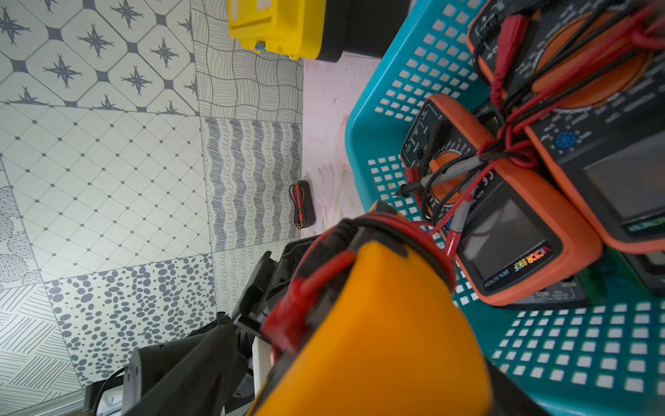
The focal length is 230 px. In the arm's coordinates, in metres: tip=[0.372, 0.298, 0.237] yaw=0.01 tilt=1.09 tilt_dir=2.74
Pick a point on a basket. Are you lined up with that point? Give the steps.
Basket: at (585, 358)
Going straight down, the gripper lands at: (500, 272)
Offset right in the picture ≈ 0.041 m
Offset up in the picture ≈ -0.038 m
Picture right, in the arm's axes = (cos(yaw), sin(yaw)) = (cos(0.01), sin(0.01)) = (1.000, 0.010)
Picture up, in the arm's axes = (-sin(yaw), cos(yaw)) = (-0.010, 1.000)
Move = offset right × picture right + offset up × picture up = 0.041 × (1.000, 0.010) + (-0.038) × (-0.010, 1.000) = (0.041, -0.038) m
Goal = tip + move = (0.372, 0.298) + (0.041, -0.038) = (0.413, 0.260) m
Distance to move = √(0.041² + (-0.038)²) = 0.056 m
Lined up (within 0.02 m)? 0.056 ≥ 0.02, so no
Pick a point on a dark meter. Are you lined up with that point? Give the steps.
Dark meter: at (530, 241)
Going straight down, the gripper lands at: (500, 272)
Offset right in the picture ≈ 0.016 m
Offset up in the picture ≈ 0.024 m
Picture right, in the arm's axes = (cos(yaw), sin(yaw)) = (cos(0.01), sin(0.01)) = (1.000, 0.010)
Picture up, in the arm's axes = (-sin(yaw), cos(yaw)) = (-0.010, 1.000)
Move = offset right × picture right + offset up × picture up = 0.016 × (1.000, 0.010) + 0.024 × (-0.010, 1.000) = (0.016, 0.024) m
Goal = tip + move = (0.372, 0.298) + (0.016, 0.024) = (0.388, 0.322) m
Distance to move = √(0.016² + 0.024²) = 0.029 m
Lined up (within 0.02 m)? 0.029 ≥ 0.02, so no
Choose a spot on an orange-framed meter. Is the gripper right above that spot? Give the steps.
Orange-framed meter: at (599, 140)
Going straight down, the gripper lands at: (500, 272)
Offset right in the picture ≈ 0.039 m
Offset up in the picture ≈ 0.080 m
Picture right, in the arm's axes = (cos(yaw), sin(yaw)) = (cos(0.01), sin(0.01)) = (1.000, 0.010)
Picture up, in the arm's axes = (-sin(yaw), cos(yaw)) = (-0.010, 1.000)
Move = offset right × picture right + offset up × picture up = 0.039 × (1.000, 0.010) + 0.080 × (-0.010, 1.000) = (0.038, 0.080) m
Goal = tip + move = (0.372, 0.298) + (0.038, 0.080) = (0.410, 0.378) m
Distance to move = √(0.038² + 0.080²) = 0.089 m
Lined up (within 0.02 m)? 0.089 ≥ 0.02, so no
